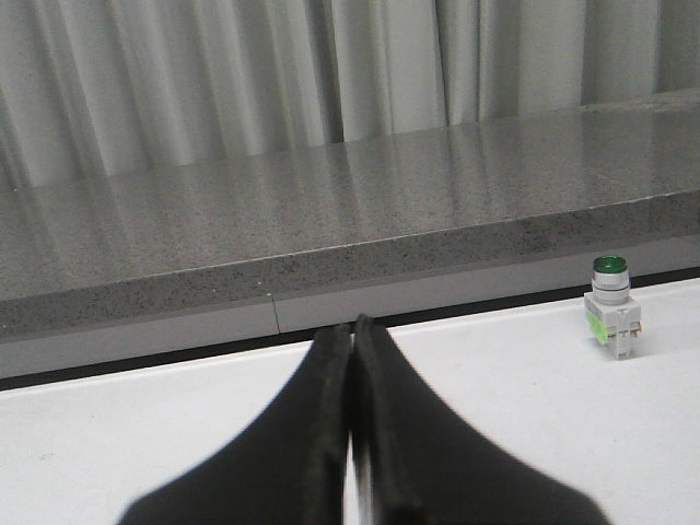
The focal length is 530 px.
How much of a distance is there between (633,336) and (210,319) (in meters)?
0.382

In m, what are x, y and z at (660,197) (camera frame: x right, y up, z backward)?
(0.292, 0.039, -0.512)

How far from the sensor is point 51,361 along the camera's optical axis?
0.540 meters

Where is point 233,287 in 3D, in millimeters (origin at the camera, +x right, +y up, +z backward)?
(-113, -47, -517)

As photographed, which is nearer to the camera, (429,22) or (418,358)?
(418,358)

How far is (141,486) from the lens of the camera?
0.385 metres

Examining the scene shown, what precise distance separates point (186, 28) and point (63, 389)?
2.492ft

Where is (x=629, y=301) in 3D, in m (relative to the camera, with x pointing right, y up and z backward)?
(0.221, -0.050, -0.430)

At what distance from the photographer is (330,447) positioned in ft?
0.246

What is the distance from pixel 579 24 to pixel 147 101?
0.880 m

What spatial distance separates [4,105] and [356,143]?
69.1 centimetres

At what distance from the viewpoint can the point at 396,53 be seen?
41.84 inches

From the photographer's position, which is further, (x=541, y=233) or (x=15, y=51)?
(x=15, y=51)

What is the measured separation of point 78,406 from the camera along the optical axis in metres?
0.493

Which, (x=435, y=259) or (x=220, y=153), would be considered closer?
(x=435, y=259)

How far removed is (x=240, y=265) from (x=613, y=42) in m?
1.024

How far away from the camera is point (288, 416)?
8.2 centimetres

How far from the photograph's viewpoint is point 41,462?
1.396 feet

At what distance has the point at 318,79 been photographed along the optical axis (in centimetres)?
106.7

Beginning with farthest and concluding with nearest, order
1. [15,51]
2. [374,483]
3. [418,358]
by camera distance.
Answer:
[15,51] > [418,358] > [374,483]

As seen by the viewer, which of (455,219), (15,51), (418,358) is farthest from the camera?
(15,51)

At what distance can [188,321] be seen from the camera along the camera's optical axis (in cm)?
53.6
